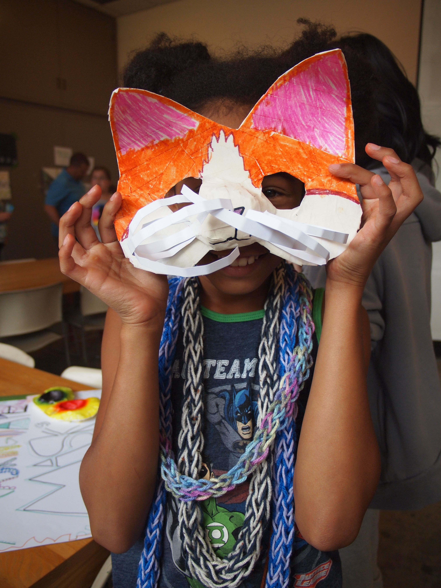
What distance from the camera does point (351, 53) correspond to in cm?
78

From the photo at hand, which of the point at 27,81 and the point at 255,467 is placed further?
the point at 27,81

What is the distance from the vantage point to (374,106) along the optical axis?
2.75 feet

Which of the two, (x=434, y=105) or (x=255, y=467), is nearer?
(x=255, y=467)

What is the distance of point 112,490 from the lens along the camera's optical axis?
0.63 m

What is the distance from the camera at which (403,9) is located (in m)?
3.23

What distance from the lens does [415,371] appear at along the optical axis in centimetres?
92

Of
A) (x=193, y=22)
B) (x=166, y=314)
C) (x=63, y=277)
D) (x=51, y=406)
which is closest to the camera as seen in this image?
(x=166, y=314)

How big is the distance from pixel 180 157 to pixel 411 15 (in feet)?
11.6

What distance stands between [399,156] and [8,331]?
1.97m

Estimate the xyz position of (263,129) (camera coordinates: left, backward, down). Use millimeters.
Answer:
(-65, -641, -250)

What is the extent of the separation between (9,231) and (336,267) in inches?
181

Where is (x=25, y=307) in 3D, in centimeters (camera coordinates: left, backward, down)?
(100, -217, 7)

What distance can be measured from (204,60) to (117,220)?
14.6 inches

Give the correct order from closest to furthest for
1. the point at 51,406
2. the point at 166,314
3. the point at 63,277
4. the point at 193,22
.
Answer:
the point at 166,314 → the point at 51,406 → the point at 63,277 → the point at 193,22

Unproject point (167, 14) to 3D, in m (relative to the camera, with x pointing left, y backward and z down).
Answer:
(0.57, -4.51, -3.00)

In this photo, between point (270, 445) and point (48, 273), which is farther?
point (48, 273)

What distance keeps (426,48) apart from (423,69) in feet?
0.49

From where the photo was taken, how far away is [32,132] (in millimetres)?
4516

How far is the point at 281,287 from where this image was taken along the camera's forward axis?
766 mm

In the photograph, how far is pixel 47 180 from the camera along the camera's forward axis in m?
4.74

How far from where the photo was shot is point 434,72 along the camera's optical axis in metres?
3.13

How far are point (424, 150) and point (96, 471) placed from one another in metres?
1.03
